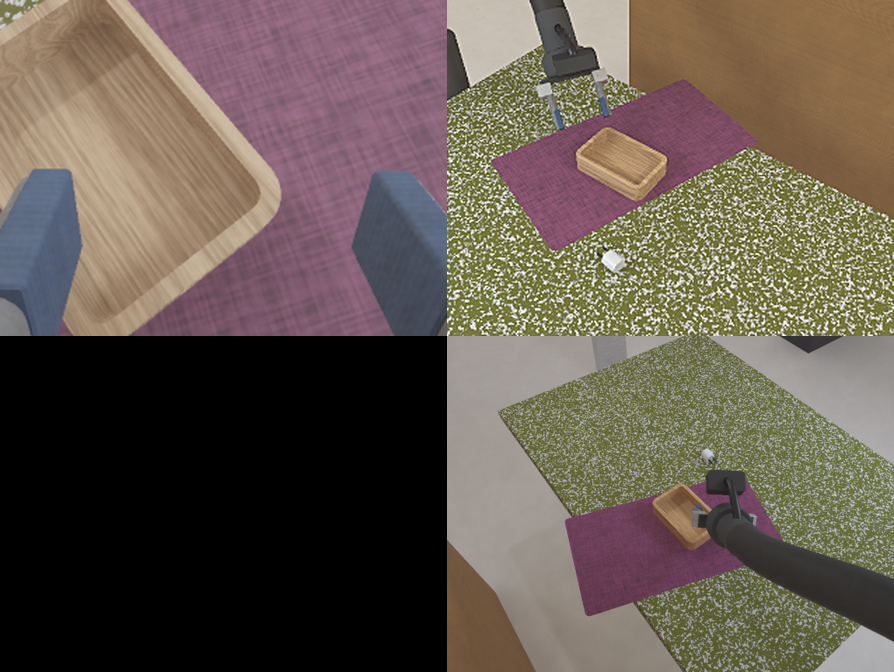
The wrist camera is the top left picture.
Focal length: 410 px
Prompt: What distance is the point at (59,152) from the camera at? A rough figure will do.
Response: The camera sees the point at (59,152) at a depth of 19 cm.

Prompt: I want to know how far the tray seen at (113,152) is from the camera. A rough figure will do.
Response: In camera coordinates, the tray seen at (113,152) has a depth of 19 cm.

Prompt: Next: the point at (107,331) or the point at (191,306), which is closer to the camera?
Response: Weighing the point at (107,331) against the point at (191,306) for camera distance, the nearer is the point at (107,331).

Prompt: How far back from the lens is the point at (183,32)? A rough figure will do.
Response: Measured from the camera, the point at (183,32) is 21 cm away.

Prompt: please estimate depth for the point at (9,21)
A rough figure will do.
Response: The point at (9,21) is at a depth of 21 cm.

